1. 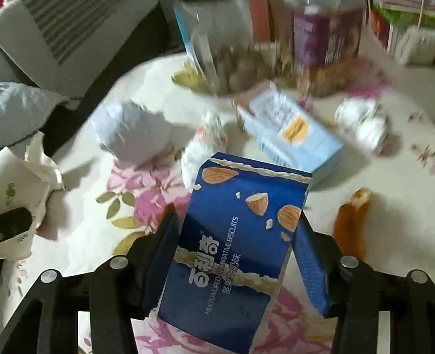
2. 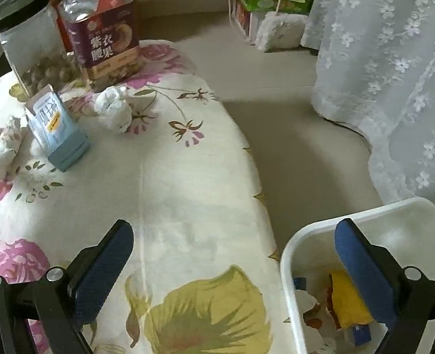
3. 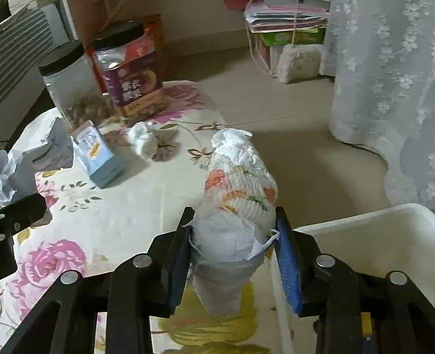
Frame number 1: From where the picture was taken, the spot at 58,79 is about 18 inches away.
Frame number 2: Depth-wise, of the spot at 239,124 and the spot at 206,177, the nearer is the spot at 206,177.
